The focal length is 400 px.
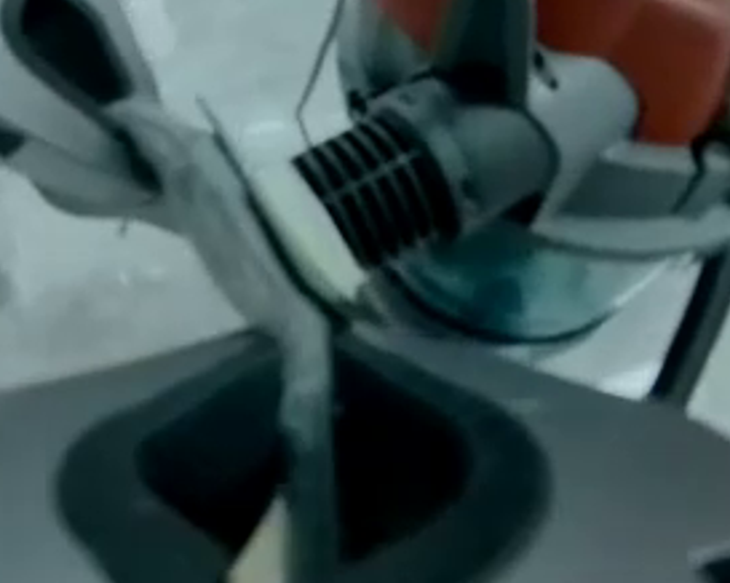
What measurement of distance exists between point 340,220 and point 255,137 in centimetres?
55.9

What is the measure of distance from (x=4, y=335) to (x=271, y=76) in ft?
2.088

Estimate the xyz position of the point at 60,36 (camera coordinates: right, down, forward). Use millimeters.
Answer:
(-119, -89, 106)

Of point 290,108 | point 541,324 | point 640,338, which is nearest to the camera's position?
point 541,324

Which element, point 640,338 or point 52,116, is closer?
point 52,116

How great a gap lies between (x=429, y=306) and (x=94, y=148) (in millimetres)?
317

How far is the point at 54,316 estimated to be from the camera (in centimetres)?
51.1

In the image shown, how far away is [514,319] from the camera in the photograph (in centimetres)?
33.6

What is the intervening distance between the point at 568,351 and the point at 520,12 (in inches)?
17.58

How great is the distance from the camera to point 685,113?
12.8 cm

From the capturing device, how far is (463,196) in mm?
124

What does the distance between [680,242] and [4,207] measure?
91.4 centimetres

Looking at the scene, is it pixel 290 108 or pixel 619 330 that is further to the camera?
pixel 290 108

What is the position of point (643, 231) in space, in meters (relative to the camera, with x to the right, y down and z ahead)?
(0.126, -0.018, 0.169)

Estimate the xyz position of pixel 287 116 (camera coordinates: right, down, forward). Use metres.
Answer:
(-0.128, -0.287, 0.618)

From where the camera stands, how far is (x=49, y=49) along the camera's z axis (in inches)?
4.27

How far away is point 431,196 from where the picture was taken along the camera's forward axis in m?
0.126

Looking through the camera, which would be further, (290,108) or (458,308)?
(290,108)

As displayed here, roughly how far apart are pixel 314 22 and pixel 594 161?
0.779 meters

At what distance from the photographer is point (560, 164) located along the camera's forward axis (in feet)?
0.428

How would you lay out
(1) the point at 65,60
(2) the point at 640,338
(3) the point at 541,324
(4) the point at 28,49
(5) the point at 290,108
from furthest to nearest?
(5) the point at 290,108, (2) the point at 640,338, (3) the point at 541,324, (1) the point at 65,60, (4) the point at 28,49

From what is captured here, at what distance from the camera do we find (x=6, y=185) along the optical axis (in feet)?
1.943

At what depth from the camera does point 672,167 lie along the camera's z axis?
0.142 metres
